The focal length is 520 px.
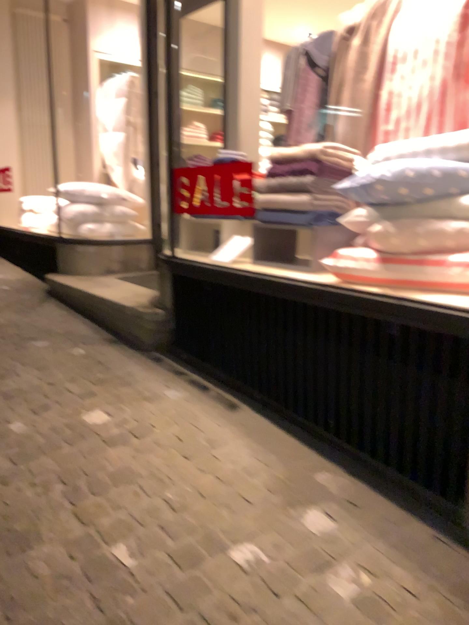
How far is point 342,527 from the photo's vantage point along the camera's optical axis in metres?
1.69

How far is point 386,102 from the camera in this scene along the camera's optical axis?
2529 millimetres

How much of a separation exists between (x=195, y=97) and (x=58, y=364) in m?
2.54

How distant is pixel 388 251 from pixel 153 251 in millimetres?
2089

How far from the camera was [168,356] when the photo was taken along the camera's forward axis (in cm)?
303

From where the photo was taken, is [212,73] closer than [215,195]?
No

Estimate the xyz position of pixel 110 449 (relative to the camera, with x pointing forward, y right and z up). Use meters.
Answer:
(2.03, -0.48, -0.56)

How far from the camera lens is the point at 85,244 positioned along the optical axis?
4258 millimetres

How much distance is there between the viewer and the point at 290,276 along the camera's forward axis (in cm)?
238

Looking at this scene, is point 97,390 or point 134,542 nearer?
point 134,542

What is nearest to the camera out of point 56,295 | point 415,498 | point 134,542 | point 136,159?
point 134,542

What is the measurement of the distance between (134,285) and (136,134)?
56.5 inches

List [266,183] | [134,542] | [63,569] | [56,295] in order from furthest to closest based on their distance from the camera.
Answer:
[56,295], [266,183], [134,542], [63,569]

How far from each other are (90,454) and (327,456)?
3.01 ft

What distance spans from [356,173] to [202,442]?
129 centimetres

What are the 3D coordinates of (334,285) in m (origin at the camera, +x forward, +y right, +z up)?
(2.13, 0.41, 0.08)

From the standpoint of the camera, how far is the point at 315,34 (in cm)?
283

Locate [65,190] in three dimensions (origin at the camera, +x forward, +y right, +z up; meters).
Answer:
(4.47, -1.43, 0.98)

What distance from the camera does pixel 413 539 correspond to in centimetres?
166

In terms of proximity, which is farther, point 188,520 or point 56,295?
point 56,295

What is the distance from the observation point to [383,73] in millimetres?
2553

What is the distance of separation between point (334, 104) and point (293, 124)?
46 centimetres

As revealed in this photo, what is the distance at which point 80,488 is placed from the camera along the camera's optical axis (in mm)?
1800
